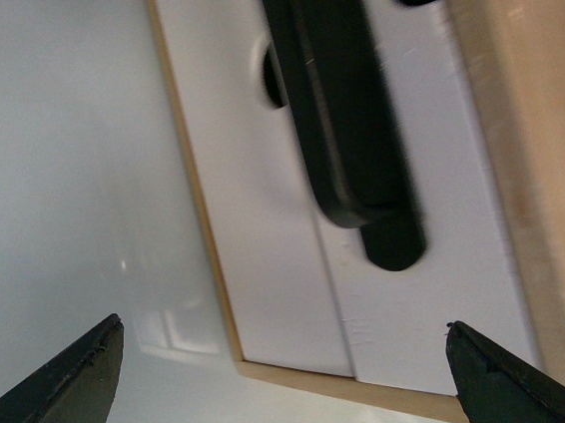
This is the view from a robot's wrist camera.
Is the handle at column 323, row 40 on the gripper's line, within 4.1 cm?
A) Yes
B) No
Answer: B
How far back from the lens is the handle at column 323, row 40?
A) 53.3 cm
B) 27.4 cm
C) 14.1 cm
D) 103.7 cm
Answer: C
